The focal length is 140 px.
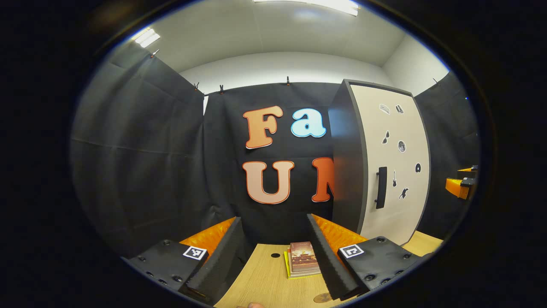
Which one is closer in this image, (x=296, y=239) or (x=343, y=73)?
(x=296, y=239)

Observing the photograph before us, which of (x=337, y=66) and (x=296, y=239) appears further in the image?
(x=337, y=66)

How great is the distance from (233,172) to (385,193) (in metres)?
0.873

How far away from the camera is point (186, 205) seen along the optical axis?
2.040 ft

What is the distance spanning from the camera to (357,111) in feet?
1.187

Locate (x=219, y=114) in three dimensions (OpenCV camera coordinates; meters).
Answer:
(-0.401, -0.345, 0.931)

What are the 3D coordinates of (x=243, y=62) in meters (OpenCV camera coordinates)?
(-0.379, -1.380, 1.366)

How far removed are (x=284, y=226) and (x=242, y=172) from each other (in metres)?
0.505

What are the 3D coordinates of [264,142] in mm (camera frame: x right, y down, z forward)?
(-50, -94, 885)

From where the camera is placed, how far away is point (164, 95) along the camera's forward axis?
512mm

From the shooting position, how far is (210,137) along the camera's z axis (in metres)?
0.891

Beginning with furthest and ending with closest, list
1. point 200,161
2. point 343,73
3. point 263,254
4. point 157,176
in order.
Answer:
point 343,73 > point 200,161 > point 263,254 > point 157,176

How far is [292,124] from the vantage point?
0.878m

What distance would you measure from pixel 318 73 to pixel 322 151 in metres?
1.229

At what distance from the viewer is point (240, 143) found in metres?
0.904

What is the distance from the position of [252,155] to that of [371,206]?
2.449 feet

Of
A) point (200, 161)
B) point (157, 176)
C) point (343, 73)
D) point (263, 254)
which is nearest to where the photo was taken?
point (157, 176)

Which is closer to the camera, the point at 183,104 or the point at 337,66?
the point at 183,104

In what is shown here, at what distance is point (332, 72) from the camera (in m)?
1.312

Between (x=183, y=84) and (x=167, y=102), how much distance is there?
22.8 cm

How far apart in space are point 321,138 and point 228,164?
2.133 feet

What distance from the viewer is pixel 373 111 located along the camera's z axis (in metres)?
0.372

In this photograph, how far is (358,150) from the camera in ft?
1.251
